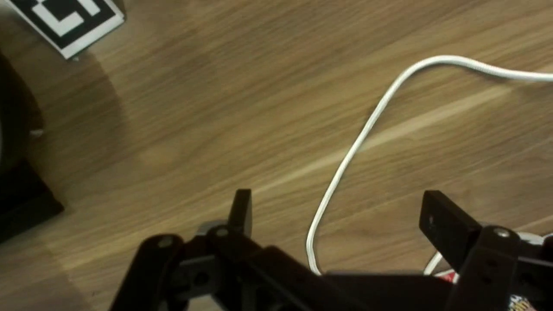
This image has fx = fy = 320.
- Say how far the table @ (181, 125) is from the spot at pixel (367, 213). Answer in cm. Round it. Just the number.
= 21
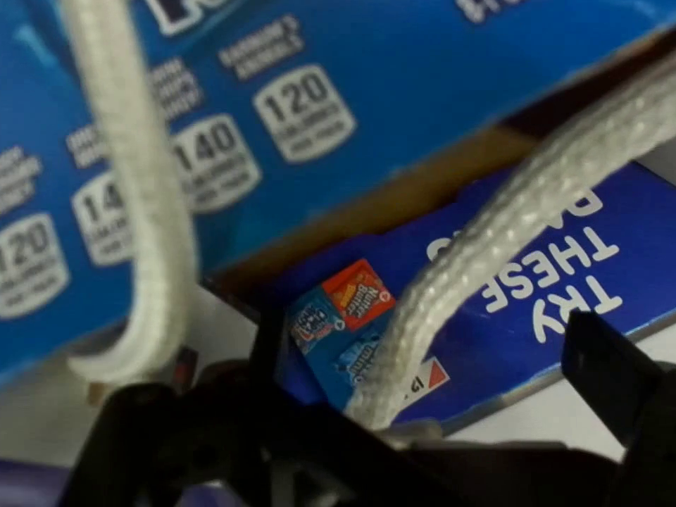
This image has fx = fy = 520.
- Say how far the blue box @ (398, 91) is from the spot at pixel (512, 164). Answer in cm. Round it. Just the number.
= 20
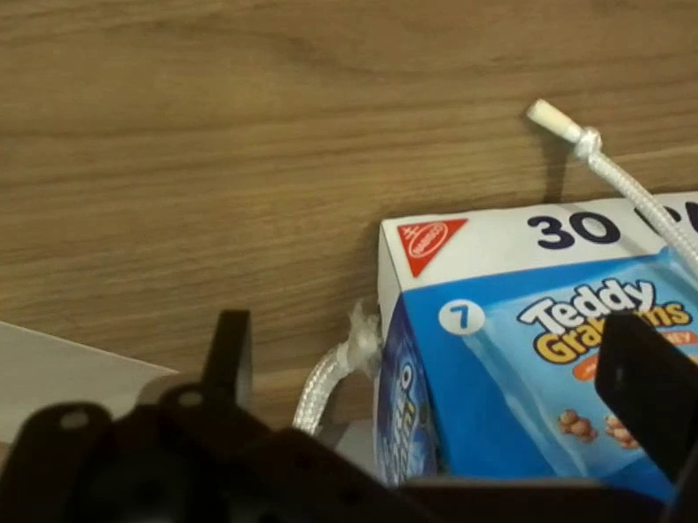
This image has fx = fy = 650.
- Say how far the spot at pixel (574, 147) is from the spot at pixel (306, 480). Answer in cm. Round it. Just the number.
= 20
